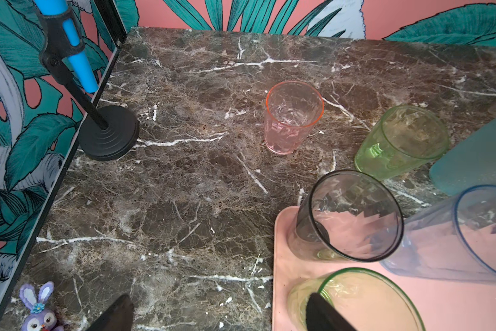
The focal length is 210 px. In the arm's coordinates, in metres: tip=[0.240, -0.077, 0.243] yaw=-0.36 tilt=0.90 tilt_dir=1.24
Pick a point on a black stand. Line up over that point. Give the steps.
Black stand: pixel (108, 133)
Where the gripper would land: (219, 294)
Gap right in the image ~ -0.205 m
Gap up in the image ~ 0.254 m
Image right, in the arm's axes = (cos(yaw), sin(yaw)) = (cos(-0.36), sin(-0.36)) = (0.936, -0.352)
Image up, in the arm's axes = (-sin(yaw), cos(yaw)) = (0.352, 0.936)
Move = gap right * image right + gap up * image up = -0.205 * (0.936, -0.352) + 0.254 * (0.352, 0.936) = (-0.102, 0.310) m
New position = tip + move = (0.240, -0.077) + (-0.102, 0.310) = (0.138, 0.233) m
Length of the move = sqrt((-0.102)**2 + 0.310**2) = 0.326 m
Lined up to begin with (within 0.02 m)? 0.326 >= 0.02, so no
